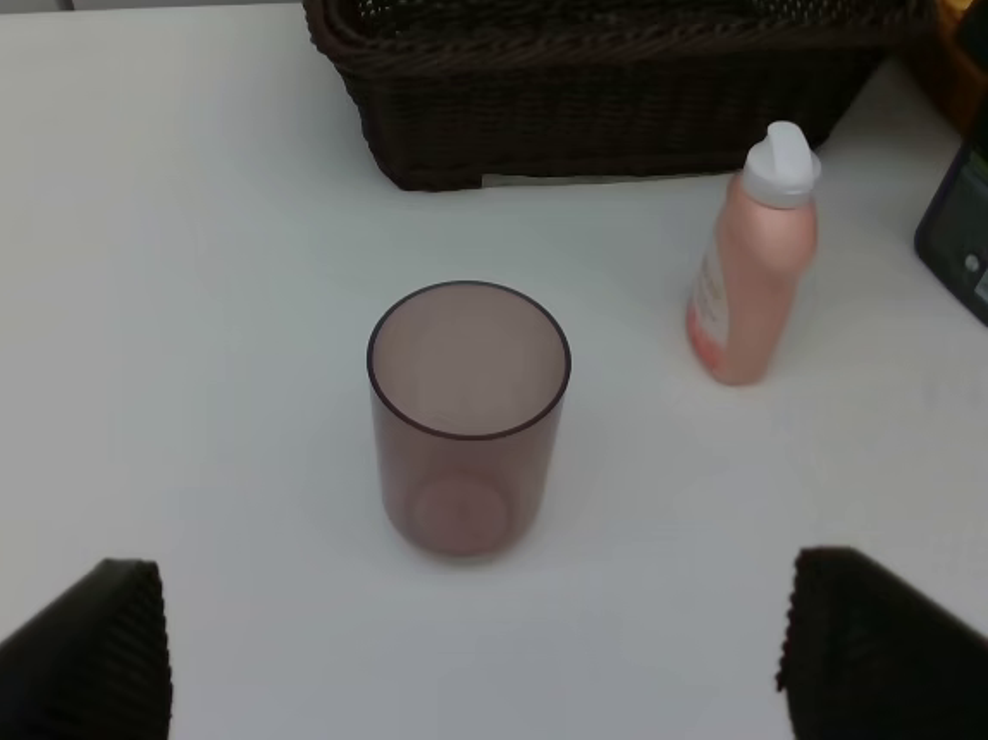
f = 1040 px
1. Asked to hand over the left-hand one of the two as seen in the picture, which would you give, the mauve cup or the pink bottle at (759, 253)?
the mauve cup
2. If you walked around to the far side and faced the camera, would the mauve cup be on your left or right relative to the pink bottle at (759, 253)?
right
